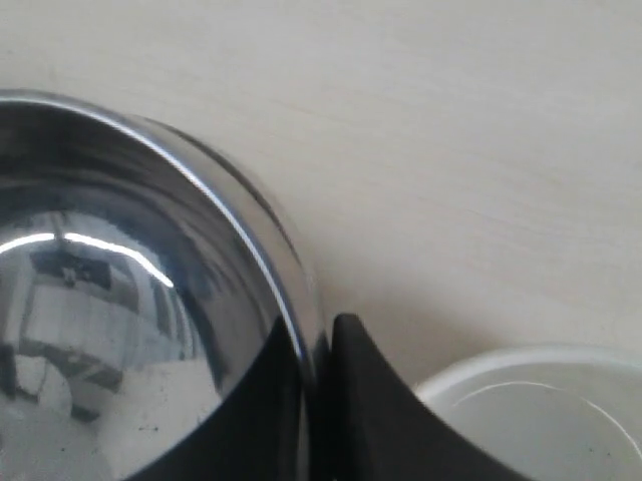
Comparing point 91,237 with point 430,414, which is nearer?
point 430,414

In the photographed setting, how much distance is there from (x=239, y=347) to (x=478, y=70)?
0.436 feet

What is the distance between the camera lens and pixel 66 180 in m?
0.148

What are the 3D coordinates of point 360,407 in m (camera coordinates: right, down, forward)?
(0.006, 0.029, 0.078)

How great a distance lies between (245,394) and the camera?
0.267ft

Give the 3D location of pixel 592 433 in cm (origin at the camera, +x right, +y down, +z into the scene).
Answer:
(9.9, 7.8, 18.2)

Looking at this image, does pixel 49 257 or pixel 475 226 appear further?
pixel 475 226

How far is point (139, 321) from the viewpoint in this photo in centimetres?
15.1

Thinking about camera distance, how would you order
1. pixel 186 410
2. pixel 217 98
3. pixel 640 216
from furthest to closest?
pixel 217 98, pixel 640 216, pixel 186 410

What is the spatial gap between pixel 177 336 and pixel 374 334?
0.080m

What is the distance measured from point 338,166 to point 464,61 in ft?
0.204

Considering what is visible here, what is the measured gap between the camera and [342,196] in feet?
0.649

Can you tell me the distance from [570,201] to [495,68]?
0.186 feet

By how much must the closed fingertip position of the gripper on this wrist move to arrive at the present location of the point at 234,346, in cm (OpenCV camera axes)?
(-2.5, 0.6, 2.8)

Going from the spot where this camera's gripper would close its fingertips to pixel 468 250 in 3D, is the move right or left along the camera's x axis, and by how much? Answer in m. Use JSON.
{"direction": "right", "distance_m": 0.057}

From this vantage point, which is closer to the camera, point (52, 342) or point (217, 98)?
point (52, 342)

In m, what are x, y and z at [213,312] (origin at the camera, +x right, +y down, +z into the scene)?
(-0.032, 0.028, 0.150)

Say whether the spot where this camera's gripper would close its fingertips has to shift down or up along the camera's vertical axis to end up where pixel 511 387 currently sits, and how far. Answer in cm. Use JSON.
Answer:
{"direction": "down", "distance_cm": 3.1}

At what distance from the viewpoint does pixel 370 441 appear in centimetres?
6.8

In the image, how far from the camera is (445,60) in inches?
7.49

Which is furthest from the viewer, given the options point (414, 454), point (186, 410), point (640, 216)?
point (640, 216)

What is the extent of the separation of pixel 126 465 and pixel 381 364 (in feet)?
0.317

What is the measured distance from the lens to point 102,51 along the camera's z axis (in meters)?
0.217

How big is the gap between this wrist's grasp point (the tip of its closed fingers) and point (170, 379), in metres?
0.054

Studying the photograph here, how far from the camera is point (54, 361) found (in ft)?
0.495

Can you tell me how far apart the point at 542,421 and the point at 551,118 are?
0.112 meters

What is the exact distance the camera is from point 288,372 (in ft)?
0.290
